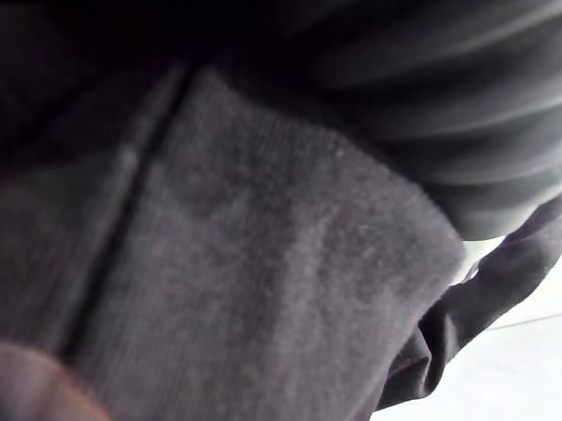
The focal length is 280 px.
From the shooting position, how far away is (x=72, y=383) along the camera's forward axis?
0.074 meters

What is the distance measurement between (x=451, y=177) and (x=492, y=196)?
12 millimetres

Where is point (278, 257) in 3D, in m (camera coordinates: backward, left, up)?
(-0.070, 0.001, -0.012)

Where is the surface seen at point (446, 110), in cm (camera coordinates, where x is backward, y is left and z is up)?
(-5.7, -3.4, 2.1)

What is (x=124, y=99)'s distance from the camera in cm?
6.3

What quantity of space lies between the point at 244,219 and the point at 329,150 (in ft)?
0.087

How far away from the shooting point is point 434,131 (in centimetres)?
6.1

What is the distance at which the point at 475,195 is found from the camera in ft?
0.225

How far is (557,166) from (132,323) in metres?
0.105

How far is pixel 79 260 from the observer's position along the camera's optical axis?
0.062 m

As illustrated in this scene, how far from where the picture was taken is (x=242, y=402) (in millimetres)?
64

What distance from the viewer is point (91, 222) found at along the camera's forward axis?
6.4 cm

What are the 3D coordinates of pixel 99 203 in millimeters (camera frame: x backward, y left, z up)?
(-63, 40, 1)

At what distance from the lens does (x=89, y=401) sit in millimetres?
74

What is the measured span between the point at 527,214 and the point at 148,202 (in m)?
0.097

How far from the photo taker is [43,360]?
7.4 centimetres
